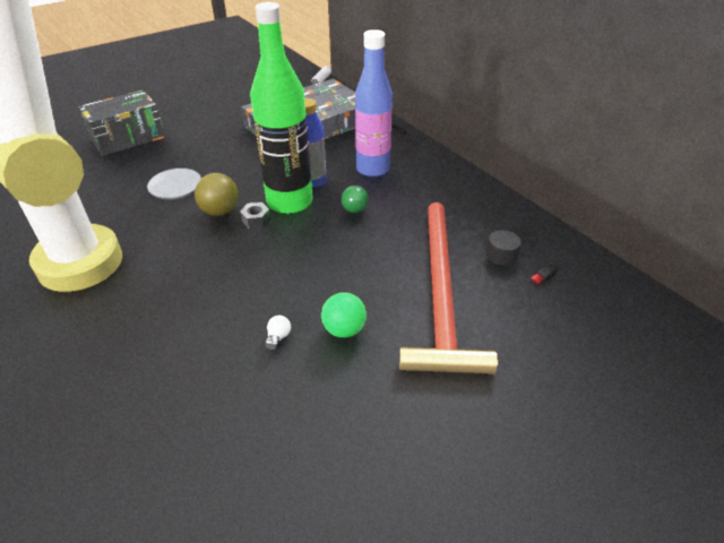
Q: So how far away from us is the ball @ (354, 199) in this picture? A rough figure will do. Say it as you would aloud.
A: Thirty-three inches.
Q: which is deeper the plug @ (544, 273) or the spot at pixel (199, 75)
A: The spot at pixel (199, 75).
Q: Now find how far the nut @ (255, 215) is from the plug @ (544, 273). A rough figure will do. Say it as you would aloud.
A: Seventeen inches.
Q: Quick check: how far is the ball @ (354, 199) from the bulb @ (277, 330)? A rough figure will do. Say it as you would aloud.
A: Eleven inches.
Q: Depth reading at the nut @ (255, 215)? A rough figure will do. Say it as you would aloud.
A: Thirty-three inches.
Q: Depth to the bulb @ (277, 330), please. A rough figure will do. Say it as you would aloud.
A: Twenty-six inches.
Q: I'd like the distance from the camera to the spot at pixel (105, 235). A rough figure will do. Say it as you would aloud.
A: Thirty-one inches.
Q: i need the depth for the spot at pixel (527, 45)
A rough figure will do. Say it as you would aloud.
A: Forty-six inches.
